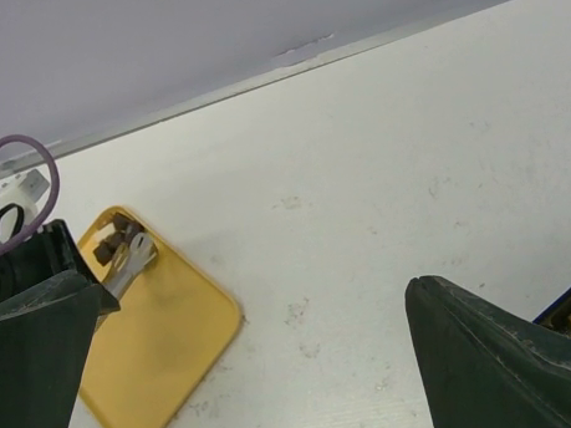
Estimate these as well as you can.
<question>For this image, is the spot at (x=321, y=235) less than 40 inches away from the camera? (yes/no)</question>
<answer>yes</answer>
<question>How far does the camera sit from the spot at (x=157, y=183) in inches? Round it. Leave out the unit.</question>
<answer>32</answer>
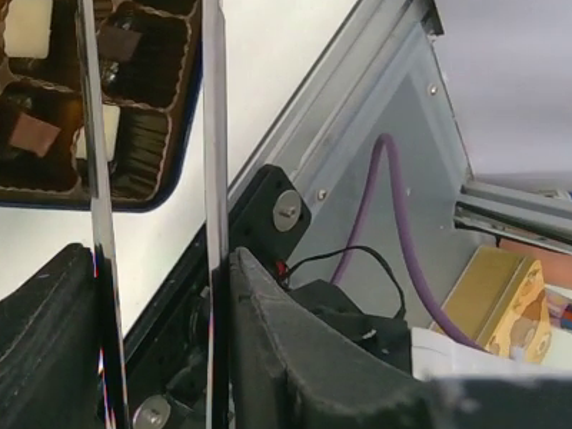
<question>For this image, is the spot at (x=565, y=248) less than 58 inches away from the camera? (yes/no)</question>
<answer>yes</answer>
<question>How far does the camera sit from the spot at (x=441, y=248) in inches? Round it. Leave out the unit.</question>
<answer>27</answer>
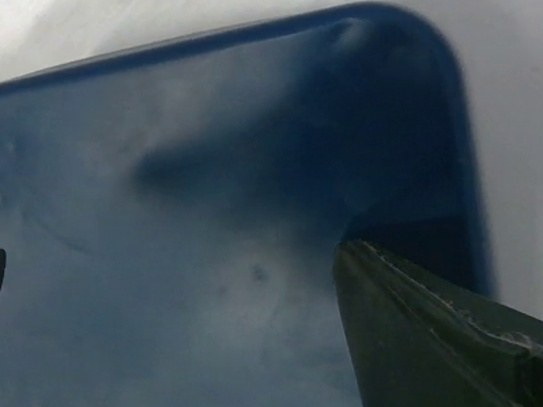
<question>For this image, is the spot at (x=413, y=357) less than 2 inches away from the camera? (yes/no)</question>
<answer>no</answer>
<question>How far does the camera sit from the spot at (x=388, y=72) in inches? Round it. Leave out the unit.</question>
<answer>6</answer>
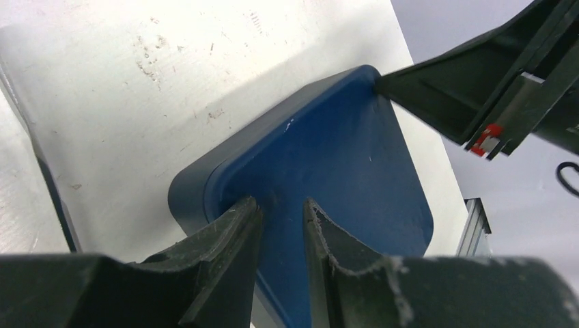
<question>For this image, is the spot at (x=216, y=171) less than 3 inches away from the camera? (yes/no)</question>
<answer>no</answer>
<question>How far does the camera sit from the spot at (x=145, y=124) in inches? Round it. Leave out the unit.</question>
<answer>7</answer>
